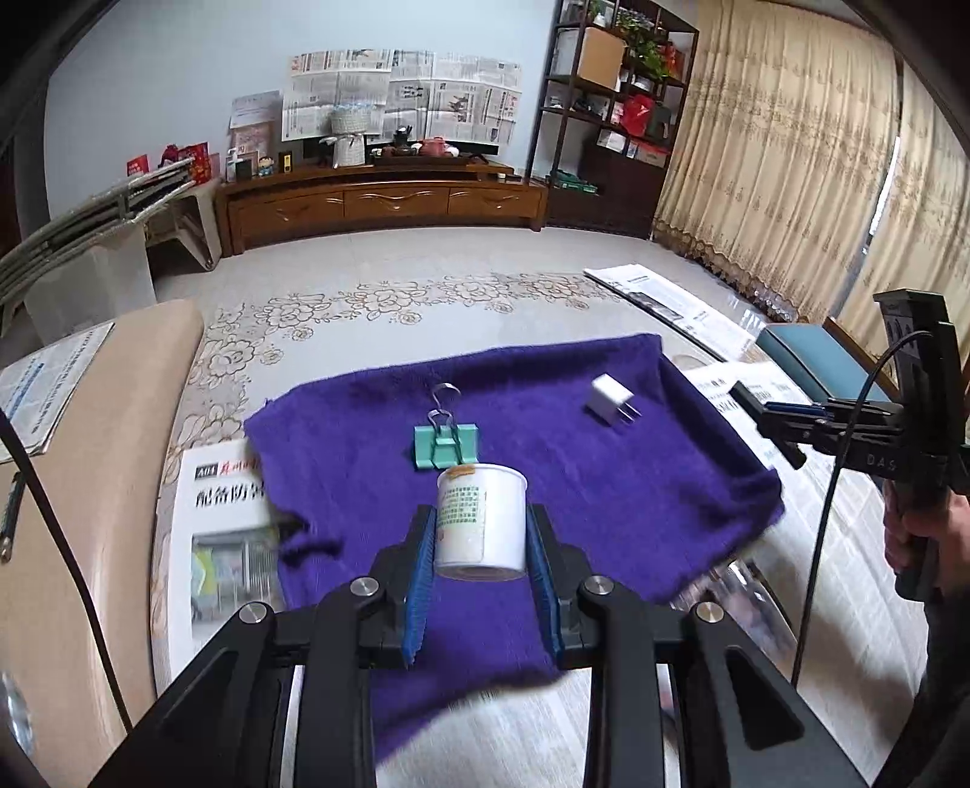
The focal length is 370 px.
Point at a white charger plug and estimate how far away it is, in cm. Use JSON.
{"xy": [609, 402], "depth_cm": 28.8}
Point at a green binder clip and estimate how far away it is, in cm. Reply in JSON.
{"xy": [445, 445], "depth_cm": 24.5}
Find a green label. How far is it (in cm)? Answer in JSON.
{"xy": [476, 520], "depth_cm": 10.1}
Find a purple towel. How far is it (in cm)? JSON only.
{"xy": [637, 485], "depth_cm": 25.8}
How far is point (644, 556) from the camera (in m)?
0.216
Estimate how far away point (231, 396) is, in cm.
27.5
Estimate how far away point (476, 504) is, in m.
0.103
